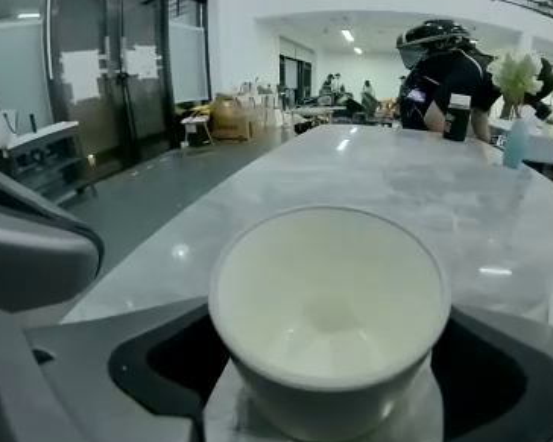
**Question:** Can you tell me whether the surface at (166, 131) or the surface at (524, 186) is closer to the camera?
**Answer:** The surface at (524, 186), it seems.

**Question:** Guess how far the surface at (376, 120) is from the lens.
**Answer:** Approximately 307.4 cm.

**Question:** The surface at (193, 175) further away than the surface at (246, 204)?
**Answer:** yep

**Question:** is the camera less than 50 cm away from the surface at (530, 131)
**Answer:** nope

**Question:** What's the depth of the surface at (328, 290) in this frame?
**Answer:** The camera is 10.5 cm from the surface at (328, 290).

